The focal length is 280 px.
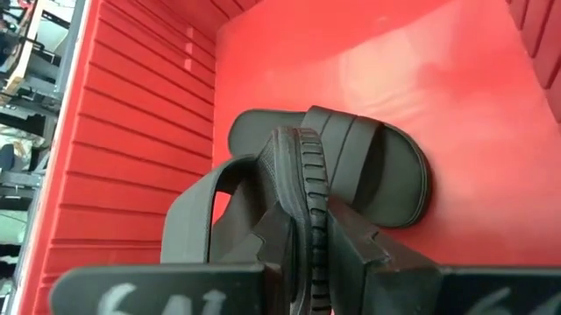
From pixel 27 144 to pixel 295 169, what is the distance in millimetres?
5630

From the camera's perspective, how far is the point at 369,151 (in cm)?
26.8

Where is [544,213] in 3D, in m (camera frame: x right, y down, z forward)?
(0.204, 0.042, 0.219)

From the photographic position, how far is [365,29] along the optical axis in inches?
14.03

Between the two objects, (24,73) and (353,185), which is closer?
(353,185)

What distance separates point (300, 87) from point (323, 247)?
326 millimetres

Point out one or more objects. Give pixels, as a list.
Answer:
- strap [202, 210]

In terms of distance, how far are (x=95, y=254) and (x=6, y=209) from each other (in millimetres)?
3163

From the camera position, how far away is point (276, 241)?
0.069 meters

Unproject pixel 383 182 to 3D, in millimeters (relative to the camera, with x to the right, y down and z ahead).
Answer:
(97, 21, 272)

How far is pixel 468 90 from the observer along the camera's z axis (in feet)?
0.894

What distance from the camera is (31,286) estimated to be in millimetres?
234

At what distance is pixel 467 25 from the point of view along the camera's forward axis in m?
0.288

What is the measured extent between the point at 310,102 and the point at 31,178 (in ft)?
9.174

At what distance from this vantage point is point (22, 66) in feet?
8.146

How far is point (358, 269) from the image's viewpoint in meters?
0.064

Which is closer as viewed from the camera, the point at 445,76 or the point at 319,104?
the point at 445,76

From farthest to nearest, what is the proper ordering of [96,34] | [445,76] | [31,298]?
1. [96,34]
2. [445,76]
3. [31,298]
